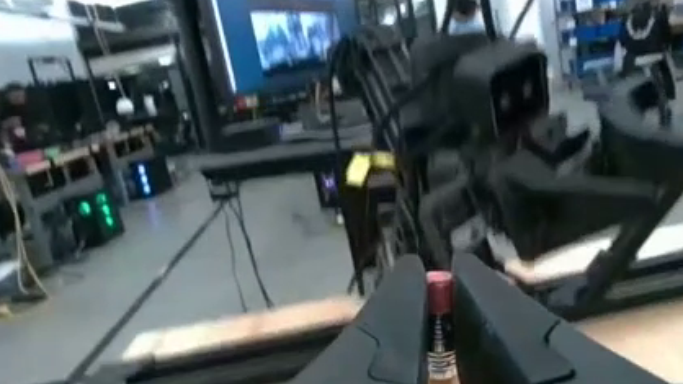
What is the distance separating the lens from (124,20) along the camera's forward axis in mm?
5149

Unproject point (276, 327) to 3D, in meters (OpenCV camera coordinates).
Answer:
(-0.072, 0.154, 0.612)

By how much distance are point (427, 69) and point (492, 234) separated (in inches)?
5.41

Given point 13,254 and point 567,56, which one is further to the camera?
point 567,56

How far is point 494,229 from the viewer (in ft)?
1.005

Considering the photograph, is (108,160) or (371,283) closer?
(371,283)

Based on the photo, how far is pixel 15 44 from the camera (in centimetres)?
484.6

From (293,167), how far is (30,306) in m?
3.117

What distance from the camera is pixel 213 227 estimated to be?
169.56 inches

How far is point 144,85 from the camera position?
5.182m

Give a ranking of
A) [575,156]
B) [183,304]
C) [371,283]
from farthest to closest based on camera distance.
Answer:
[183,304], [371,283], [575,156]

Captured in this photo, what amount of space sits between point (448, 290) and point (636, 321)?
1.562ft

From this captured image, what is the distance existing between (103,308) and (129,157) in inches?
91.00

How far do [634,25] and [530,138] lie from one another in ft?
15.097

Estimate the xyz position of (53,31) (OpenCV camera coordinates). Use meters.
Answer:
(-2.642, -1.477, 5.015)

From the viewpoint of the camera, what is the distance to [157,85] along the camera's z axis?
205.43 inches

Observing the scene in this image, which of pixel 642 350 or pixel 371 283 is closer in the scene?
pixel 642 350

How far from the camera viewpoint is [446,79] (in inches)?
14.42

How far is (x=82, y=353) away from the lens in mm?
2699

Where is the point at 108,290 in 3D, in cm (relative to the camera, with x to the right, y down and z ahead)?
(-147.2, 62.2, 348.9)

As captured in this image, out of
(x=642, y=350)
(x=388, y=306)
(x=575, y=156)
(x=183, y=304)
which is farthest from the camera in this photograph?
(x=183, y=304)

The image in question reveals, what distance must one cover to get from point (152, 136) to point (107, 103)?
1.635 ft

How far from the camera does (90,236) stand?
14.737 ft
